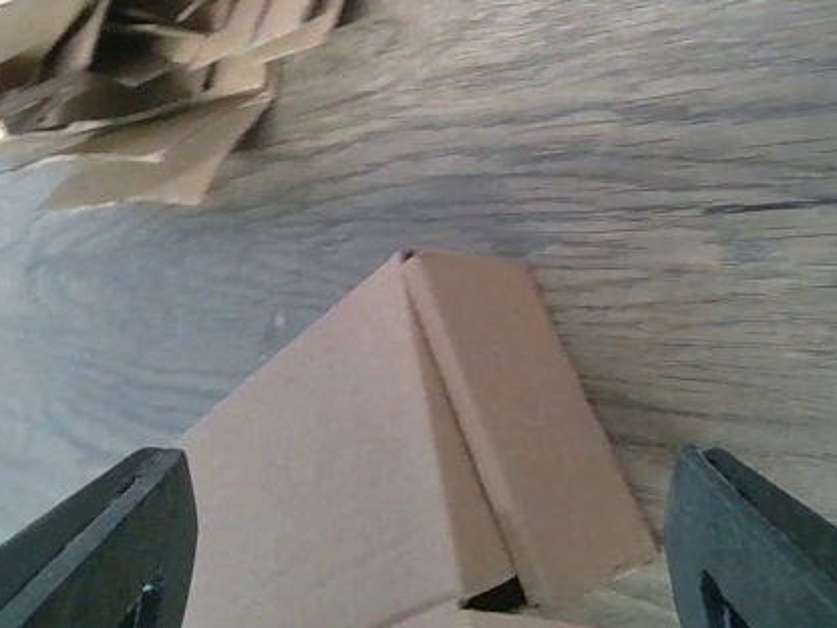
Q: what's the side-to-side gap from the fingers to the paper box near <411, 472>
(Unit: centimetres) Answer in a sentence.
A: The TCP must translate sideways to align with the paper box near <411, 472>, by 0.4 centimetres left.
Q: Forward distance along the tool axis, fingertips to the paper box near <411, 472>? (Unit: centimetres) Answer in a sentence.
A: Along the tool axis, the paper box near <411, 472> sits beyond the tool tip by 6.6 centimetres.
